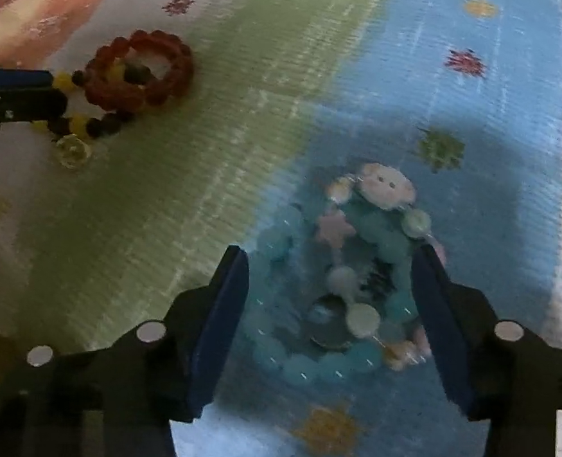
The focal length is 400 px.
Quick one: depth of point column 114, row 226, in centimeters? 16.7 cm.
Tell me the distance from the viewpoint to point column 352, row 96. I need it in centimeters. 17.5 cm.
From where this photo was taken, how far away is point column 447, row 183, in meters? 0.149 m.
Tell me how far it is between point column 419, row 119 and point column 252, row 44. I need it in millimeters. 104 mm.
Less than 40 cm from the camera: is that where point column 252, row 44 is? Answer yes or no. Yes.
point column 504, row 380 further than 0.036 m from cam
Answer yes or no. Yes.
